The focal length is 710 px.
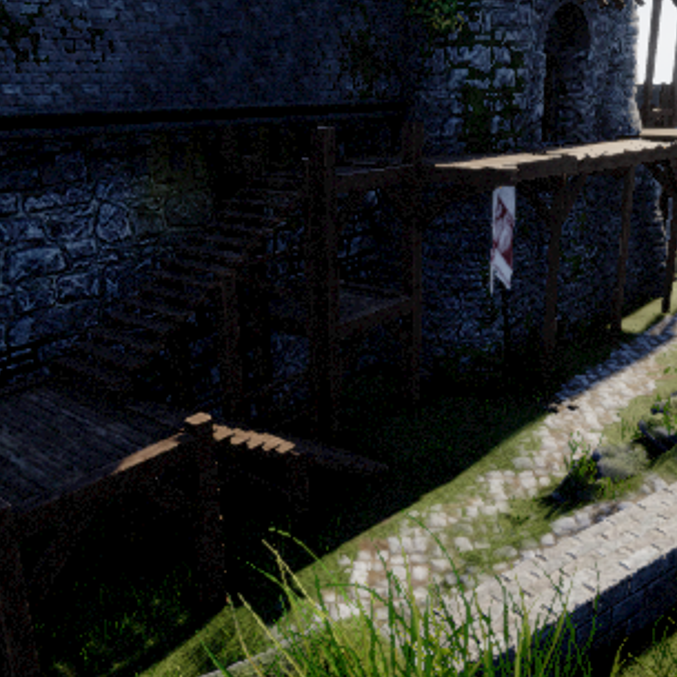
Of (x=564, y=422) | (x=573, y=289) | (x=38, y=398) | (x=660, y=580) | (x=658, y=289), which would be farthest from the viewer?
(x=658, y=289)

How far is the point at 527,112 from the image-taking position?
68.7ft

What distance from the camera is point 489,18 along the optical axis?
18.8 metres

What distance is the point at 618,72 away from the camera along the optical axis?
2401 cm

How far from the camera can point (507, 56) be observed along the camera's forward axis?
1969 centimetres

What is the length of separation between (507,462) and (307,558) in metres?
5.22

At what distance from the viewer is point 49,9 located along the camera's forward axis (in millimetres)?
12096

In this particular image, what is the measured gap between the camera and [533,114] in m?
21.0

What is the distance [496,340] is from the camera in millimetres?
19447

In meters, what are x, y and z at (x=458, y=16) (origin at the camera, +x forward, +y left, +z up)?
(18.43, -3.15, 8.47)

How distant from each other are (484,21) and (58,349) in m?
13.6

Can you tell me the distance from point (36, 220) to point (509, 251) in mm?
10534

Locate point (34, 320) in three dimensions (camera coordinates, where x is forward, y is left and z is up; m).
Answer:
(13.54, 5.85, 0.36)

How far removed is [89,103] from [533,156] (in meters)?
10.5

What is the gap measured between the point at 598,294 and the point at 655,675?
2124cm

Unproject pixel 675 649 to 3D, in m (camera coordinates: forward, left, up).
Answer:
(4.86, -2.25, -2.07)

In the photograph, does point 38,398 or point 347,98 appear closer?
point 38,398

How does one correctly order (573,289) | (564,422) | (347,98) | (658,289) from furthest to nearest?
(658,289) > (573,289) > (347,98) > (564,422)

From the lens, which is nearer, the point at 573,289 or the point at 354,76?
the point at 354,76

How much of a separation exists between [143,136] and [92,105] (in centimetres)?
130

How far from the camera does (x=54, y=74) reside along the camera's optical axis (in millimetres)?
12381

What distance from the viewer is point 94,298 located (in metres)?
14.4

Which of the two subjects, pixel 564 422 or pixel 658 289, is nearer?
pixel 564 422
